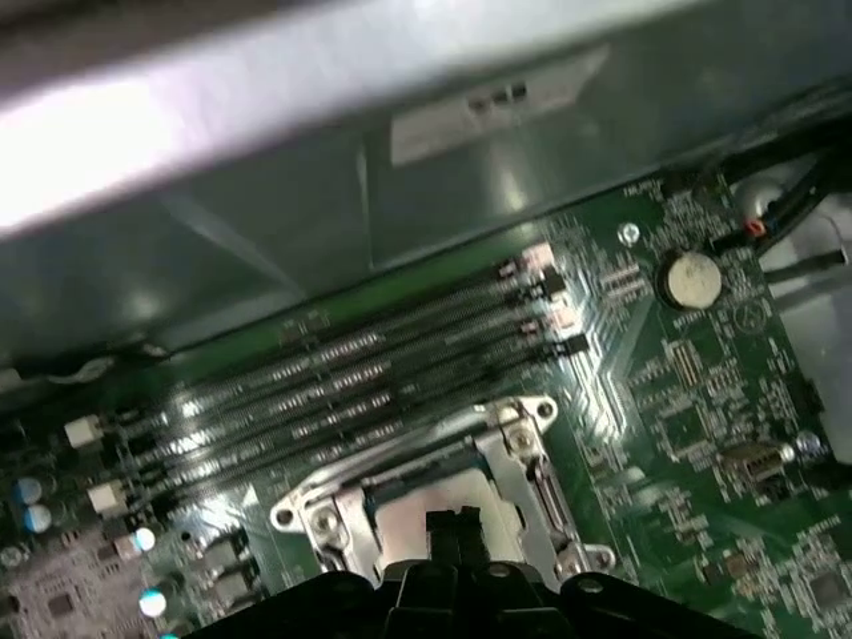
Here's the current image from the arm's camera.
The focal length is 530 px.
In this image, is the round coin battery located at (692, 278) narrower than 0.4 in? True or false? false
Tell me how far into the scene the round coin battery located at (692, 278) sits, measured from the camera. The round coin battery located at (692, 278) sits about 0.184 m away.
